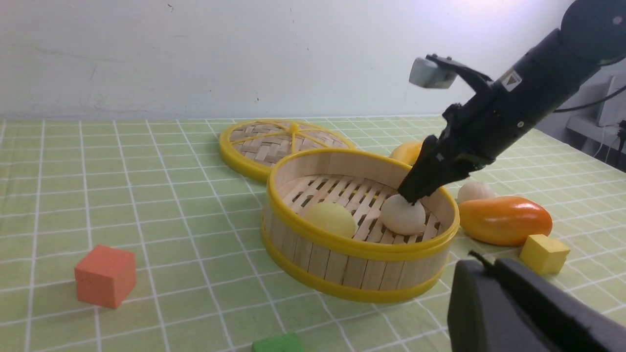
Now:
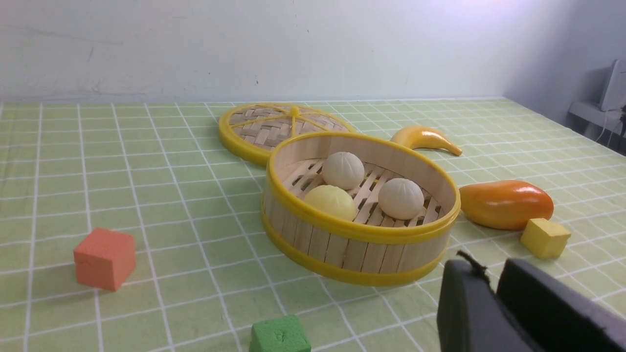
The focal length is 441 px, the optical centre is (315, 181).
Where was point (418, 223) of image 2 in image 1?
[418, 239]
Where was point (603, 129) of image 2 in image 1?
[601, 144]
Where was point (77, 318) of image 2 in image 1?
[77, 336]
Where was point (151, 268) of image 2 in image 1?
[151, 285]
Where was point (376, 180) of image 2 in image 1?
[376, 196]
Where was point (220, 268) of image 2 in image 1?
[220, 285]
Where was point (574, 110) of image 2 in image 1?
[572, 125]
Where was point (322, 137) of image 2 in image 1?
[322, 153]
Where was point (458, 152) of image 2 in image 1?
hidden
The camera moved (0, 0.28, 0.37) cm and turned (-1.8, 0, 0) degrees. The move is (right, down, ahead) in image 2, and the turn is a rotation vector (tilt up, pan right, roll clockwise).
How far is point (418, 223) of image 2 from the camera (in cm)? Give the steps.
Match in image 1: (418, 239)
Lens distortion: small
Corrected for the turn = (418, 239) rotated by (1.8, 0, 0) degrees = (418, 225)
Disparity in y = 225 - 223 = 2 px, too small to triangulate
Depth by eye ≈ 49.3 cm
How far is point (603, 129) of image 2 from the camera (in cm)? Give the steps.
Match in image 1: (601, 144)
Lens distortion: small
Corrected for the turn = (601, 144) rotated by (1.8, 0, 0) degrees = (602, 130)
Disparity in x = 602 - 603 = -1 px, too small to triangulate
Depth by eye ≈ 123.8 cm
